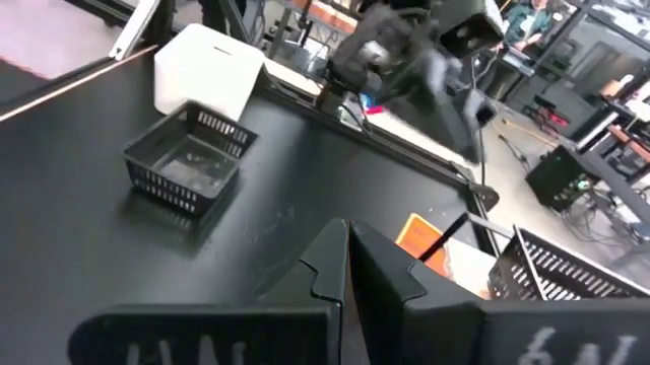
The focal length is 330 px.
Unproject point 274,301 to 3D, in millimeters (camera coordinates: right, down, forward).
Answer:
(-9, 21, 59)

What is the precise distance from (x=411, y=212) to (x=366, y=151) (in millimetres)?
161

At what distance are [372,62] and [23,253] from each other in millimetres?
342

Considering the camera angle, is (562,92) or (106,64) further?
(562,92)

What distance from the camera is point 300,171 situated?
53.9 centimetres

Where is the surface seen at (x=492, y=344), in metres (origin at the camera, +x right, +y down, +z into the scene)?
(0.019, 0.018, 0.036)

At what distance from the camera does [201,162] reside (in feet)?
1.50

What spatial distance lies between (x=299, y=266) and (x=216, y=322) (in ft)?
0.13

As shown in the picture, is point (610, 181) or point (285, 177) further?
point (610, 181)

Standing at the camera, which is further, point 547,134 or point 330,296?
point 547,134

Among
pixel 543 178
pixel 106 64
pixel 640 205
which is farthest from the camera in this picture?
pixel 543 178

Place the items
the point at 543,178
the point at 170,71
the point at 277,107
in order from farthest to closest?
the point at 543,178 > the point at 277,107 > the point at 170,71

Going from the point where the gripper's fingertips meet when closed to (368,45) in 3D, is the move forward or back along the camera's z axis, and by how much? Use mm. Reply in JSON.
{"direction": "forward", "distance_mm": 149}

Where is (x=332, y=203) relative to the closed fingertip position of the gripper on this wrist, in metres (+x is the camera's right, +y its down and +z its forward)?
(0.005, 0.013, 0.408)

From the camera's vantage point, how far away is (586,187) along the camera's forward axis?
304.2cm

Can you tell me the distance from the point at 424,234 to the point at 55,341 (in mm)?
429

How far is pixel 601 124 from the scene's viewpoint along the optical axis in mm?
3339

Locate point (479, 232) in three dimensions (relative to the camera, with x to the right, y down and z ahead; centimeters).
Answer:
(30.2, 9.5, 63.4)

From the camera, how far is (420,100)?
0.26 meters

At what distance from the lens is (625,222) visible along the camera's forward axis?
2.98 m

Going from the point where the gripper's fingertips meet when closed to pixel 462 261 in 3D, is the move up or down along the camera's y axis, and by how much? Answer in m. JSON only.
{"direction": "down", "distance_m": 0.052}

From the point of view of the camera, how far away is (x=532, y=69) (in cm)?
387.6

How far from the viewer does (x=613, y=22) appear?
338.5cm

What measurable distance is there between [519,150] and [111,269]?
438.4 centimetres

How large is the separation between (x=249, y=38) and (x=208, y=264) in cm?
46.0

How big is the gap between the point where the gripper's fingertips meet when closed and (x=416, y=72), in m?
0.19

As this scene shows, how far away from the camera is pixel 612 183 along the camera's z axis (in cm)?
295.5
